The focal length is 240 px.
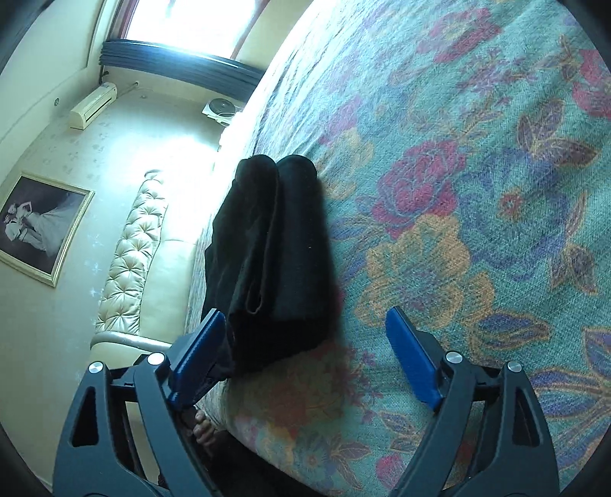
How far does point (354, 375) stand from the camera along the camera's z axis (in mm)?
132

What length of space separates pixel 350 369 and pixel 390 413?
43mm

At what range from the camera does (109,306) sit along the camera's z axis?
0.923 metres

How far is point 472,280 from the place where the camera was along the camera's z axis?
3.41 inches

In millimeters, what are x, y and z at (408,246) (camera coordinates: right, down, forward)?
(57, -1, 123)

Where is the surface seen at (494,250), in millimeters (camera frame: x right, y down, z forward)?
(83, 1, 79)

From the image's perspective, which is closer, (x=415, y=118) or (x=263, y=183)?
(x=415, y=118)

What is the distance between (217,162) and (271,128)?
1382mm

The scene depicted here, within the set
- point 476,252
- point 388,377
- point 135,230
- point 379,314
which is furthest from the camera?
point 135,230

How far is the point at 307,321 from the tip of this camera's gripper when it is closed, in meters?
0.021

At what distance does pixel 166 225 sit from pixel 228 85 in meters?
2.094

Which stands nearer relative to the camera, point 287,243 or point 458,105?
point 458,105

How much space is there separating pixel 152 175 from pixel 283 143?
163.8 centimetres

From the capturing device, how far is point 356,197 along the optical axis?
0.567 feet

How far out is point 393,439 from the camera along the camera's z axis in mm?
89

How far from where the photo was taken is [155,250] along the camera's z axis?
1.200 m

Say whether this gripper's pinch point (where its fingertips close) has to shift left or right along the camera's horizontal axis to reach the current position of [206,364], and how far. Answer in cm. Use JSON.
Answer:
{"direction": "left", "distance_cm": 4.5}

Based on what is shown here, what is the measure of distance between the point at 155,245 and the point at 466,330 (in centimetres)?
150.4

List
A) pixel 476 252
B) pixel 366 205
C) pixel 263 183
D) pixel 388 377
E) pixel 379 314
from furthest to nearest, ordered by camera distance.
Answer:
pixel 263 183 → pixel 366 205 → pixel 379 314 → pixel 388 377 → pixel 476 252

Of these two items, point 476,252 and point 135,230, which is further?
point 135,230

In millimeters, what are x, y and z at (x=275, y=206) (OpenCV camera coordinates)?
(-26, -34, 192)

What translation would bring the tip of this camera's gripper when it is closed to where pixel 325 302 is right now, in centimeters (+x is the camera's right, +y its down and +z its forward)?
(1.2, 0.1, 3.0)

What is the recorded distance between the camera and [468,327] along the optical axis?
0.270ft

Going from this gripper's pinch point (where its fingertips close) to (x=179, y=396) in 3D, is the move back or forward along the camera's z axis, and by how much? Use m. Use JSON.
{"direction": "back", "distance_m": 0.069}

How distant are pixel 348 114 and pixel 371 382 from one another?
22.8 cm

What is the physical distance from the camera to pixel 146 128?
186.0cm

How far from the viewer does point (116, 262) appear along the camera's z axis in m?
1.074
